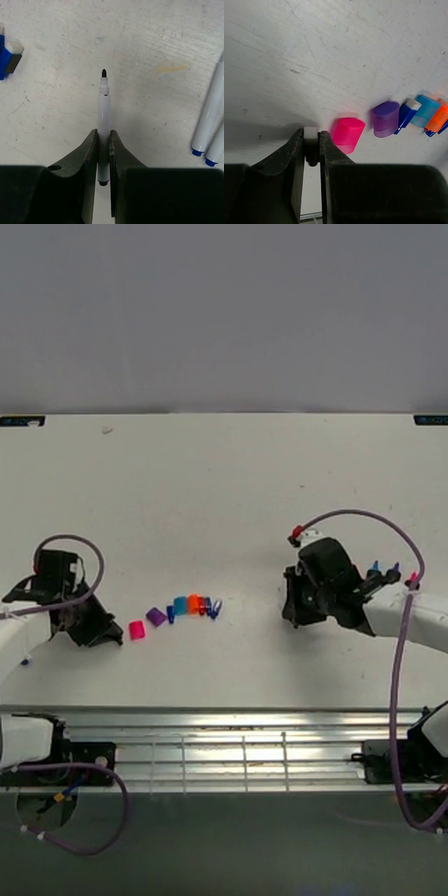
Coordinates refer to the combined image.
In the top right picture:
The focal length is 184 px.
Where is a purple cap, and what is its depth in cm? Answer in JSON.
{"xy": [386, 118], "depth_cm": 16.4}
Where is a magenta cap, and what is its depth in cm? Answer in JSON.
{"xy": [347, 134], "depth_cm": 15.7}
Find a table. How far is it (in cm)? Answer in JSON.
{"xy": [268, 56], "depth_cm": 10.3}
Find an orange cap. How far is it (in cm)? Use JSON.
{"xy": [438, 118], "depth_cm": 19.9}
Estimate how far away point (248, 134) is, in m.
0.129
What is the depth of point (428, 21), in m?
0.137
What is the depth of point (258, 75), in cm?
10.8
